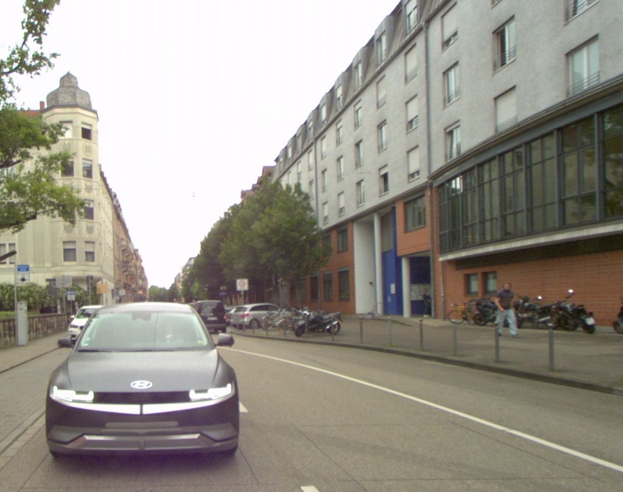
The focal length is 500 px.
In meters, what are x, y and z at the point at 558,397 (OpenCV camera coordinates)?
(4.03, 2.69, 9.97)

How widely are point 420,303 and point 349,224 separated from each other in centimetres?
896

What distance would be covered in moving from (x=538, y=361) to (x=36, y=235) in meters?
37.9

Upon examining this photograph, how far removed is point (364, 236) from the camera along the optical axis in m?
39.2

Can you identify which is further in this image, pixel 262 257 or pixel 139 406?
pixel 262 257

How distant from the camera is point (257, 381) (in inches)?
416

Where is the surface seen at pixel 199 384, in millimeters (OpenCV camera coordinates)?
(-1032, 1288, 4450)

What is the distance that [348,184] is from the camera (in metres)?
40.0

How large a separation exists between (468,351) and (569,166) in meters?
10.8

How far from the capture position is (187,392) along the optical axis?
424 cm

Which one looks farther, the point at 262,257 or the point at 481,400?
the point at 262,257

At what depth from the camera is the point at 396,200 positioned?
32.5 m

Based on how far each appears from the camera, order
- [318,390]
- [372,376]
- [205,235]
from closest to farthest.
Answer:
[318,390] → [372,376] → [205,235]

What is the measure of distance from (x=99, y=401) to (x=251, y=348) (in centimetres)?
1457

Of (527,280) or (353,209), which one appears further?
(353,209)

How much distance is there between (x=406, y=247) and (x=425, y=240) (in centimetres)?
212

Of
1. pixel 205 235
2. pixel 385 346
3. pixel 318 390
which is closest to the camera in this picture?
pixel 318 390

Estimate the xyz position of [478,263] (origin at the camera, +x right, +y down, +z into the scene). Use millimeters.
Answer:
(6871, 983, 25427)

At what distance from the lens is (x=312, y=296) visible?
48.5 m

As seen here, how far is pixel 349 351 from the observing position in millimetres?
17480

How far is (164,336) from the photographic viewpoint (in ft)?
20.3

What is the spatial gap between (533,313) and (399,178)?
44.4 feet

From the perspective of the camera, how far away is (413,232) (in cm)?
3082
